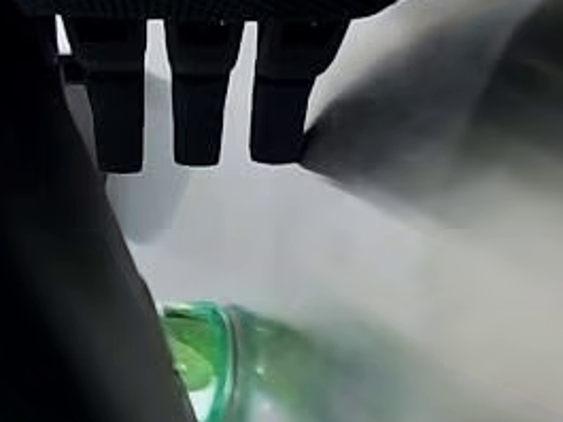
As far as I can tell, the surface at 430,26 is five inches from the camera.
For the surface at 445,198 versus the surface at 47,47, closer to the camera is the surface at 47,47.
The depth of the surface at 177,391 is three inches.
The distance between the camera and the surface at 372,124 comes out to six inches.
